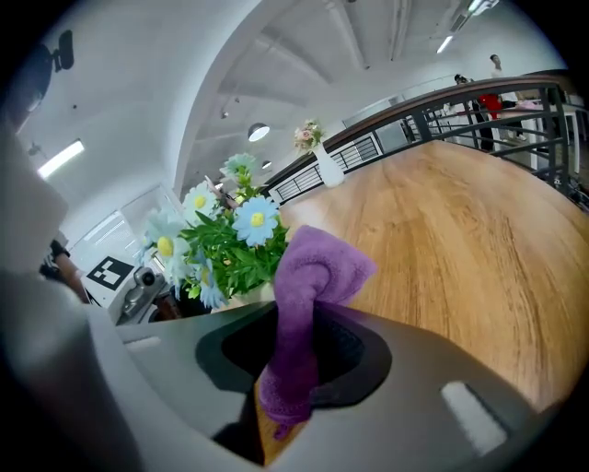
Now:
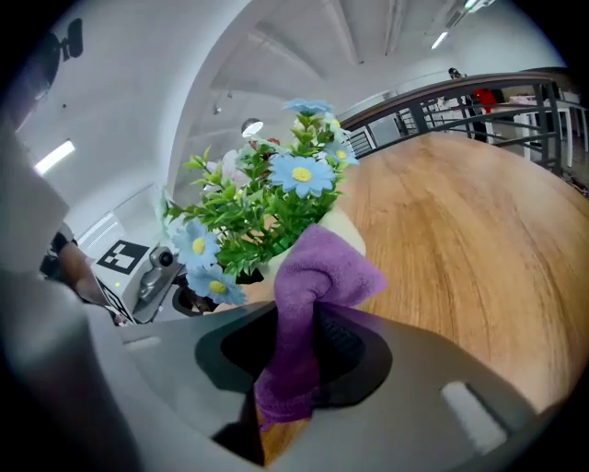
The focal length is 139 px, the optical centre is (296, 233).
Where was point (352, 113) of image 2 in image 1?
[358, 119]
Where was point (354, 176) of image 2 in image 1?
[354, 186]
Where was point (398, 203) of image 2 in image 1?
[387, 221]
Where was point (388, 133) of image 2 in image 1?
[395, 139]
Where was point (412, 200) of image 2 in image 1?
[402, 219]
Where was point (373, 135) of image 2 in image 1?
[379, 141]
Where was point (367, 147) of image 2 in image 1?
[373, 152]
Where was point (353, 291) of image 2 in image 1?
moved
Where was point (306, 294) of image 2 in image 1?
moved
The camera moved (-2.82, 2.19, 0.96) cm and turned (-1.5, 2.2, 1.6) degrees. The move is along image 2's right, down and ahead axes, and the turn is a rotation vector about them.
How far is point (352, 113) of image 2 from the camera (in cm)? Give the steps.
Match in image 1: (358, 119)
Lens distortion: too large to triangulate
Depth by eye ≈ 391.6 cm
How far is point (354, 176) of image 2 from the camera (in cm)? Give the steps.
Match in image 1: (354, 186)
Lens distortion: small
Without the rotation = (354, 186) rotated by (1.5, -2.2, -1.6) degrees = (347, 181)
Shift in x = 347 - 354 = -7 px, too small to triangulate
Depth by eye ≈ 46.1 cm
